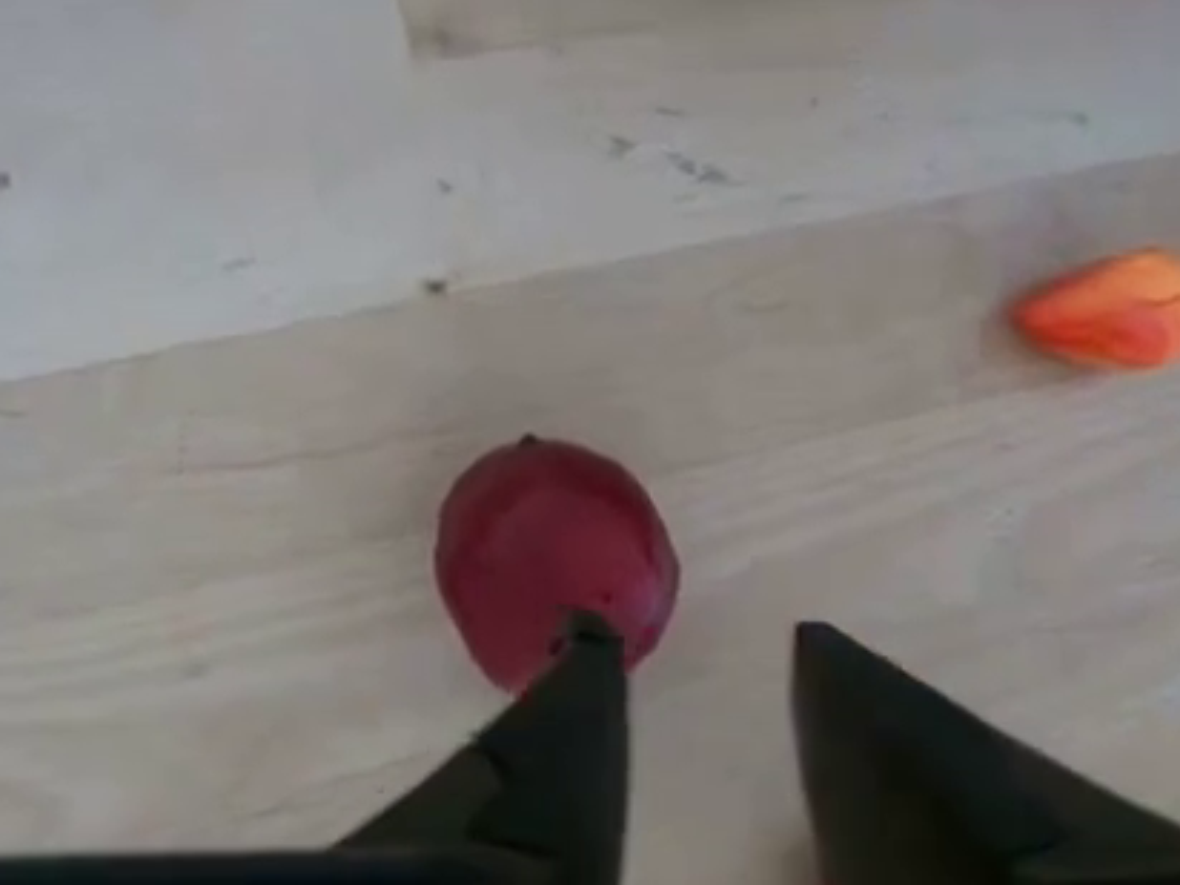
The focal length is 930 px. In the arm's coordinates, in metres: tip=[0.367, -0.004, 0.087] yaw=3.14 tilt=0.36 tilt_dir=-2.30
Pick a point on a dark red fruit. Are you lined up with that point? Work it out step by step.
Dark red fruit: pixel (554, 551)
Where the gripper would land: (607, 580)
Error right in the picture ≈ -0.009 m
Error up in the picture ≈ 0.005 m
Picture right, in the arm's axes = (cos(yaw), sin(yaw)) = (cos(3.14), sin(3.14)) = (-1.000, 0.002)
Picture up, in the arm's axes = (-sin(yaw), cos(yaw)) = (-0.002, -1.000)
Move = error right × picture right + error up × picture up = -0.009 × (-1.000, 0.002) + 0.005 × (-0.002, -1.000) = (0.009, -0.005) m
New position = tip + move = (0.367, -0.004) + (0.009, -0.005) = (0.376, -0.009) m
Distance to move = √(0.009² + (-0.005)²) = 0.010 m
Lined up (within 0.02 m)? 0.010 < 0.02, so yes
